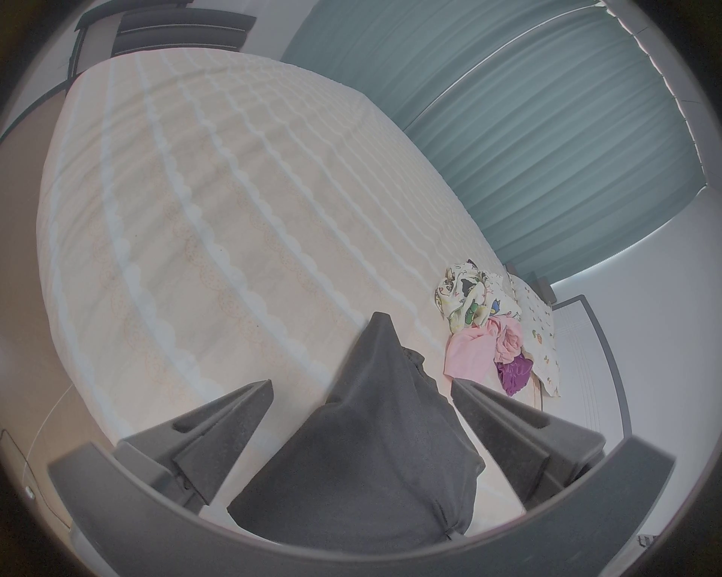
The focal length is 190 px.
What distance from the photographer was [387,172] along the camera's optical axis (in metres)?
0.478

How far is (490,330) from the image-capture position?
1.109 ft

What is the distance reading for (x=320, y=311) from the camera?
20.3cm

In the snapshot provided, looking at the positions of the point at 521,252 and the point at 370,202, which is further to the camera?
the point at 521,252

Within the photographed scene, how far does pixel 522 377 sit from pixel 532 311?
610 mm

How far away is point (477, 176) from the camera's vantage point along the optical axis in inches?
45.53

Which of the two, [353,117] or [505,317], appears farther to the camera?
[353,117]

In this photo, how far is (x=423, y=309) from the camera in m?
0.322

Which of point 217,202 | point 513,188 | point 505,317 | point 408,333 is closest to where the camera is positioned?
point 217,202

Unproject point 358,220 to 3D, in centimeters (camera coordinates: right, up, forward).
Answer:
(-0.3, 11.0, 30.5)

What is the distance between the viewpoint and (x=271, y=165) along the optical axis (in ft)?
0.776

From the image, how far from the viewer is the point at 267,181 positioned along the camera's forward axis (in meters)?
0.223

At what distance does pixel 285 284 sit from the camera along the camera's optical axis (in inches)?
7.47

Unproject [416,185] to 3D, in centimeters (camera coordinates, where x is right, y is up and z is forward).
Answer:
(18.8, 34.3, 58.9)

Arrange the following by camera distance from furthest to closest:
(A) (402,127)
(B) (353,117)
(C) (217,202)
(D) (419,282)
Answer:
(A) (402,127), (B) (353,117), (D) (419,282), (C) (217,202)

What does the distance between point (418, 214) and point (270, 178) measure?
377mm

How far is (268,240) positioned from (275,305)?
7.4 cm

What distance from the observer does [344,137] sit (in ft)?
1.376

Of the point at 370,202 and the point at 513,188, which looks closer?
the point at 370,202

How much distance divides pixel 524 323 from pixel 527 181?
1.030m

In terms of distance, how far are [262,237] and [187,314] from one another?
0.354 ft

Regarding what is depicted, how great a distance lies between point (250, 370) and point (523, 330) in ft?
3.269

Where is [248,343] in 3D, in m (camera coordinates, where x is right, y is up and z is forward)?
(-0.092, -0.046, 0.146)
